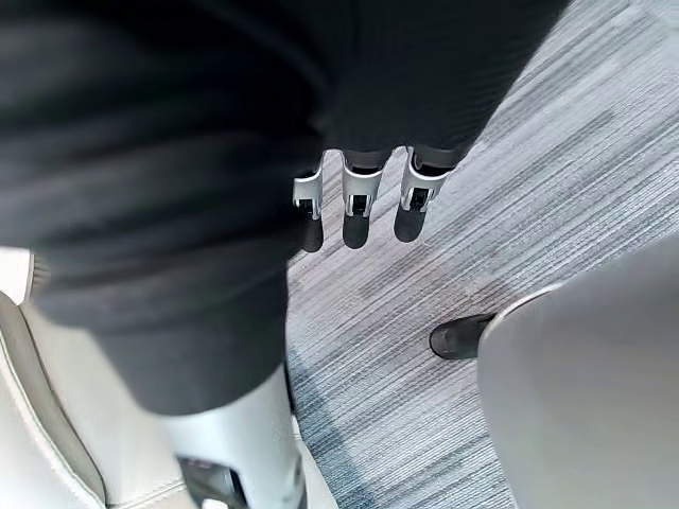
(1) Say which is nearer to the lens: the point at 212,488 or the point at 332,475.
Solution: The point at 212,488 is closest.
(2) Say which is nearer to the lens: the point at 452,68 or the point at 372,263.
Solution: The point at 452,68 is closest.
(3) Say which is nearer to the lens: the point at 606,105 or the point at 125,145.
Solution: The point at 125,145 is closest.
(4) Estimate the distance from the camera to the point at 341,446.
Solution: Depth: 604 millimeters.
